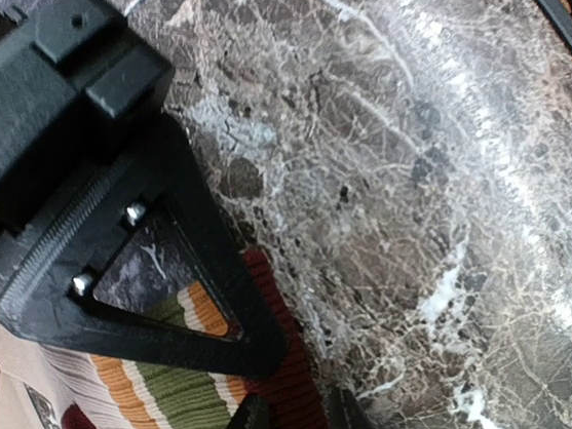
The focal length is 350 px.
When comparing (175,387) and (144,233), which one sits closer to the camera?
(175,387)

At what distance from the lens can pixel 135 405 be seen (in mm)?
126

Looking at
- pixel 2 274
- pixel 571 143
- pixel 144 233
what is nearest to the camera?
pixel 2 274

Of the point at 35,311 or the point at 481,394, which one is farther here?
the point at 481,394

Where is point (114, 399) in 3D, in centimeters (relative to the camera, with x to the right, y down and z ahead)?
(-7.8, 8.4, 13.2)

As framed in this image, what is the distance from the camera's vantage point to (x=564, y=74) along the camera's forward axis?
0.087 meters

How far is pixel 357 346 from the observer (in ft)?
0.364

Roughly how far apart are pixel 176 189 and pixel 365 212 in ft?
0.193

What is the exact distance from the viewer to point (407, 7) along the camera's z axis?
105mm

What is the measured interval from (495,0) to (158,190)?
12.8cm

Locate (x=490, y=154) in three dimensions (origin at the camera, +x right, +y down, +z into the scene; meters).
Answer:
(0.064, -0.019, 0.097)

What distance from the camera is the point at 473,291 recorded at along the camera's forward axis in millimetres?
99

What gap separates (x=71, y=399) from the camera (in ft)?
0.507

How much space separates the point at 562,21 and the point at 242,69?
4.83 inches

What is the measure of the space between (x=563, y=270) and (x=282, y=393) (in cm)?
10.1

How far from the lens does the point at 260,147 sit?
123mm

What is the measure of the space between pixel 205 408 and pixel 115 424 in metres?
0.064

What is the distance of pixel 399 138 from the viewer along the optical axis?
10.7 cm

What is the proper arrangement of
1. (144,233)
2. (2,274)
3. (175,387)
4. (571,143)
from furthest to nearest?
(144,233) → (175,387) → (571,143) → (2,274)

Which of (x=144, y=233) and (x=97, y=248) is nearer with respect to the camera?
(x=97, y=248)

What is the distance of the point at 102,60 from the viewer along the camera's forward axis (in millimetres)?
58

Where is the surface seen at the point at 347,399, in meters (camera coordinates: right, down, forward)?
(0.016, 0.048, 0.081)

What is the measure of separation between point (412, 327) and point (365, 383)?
0.026 meters
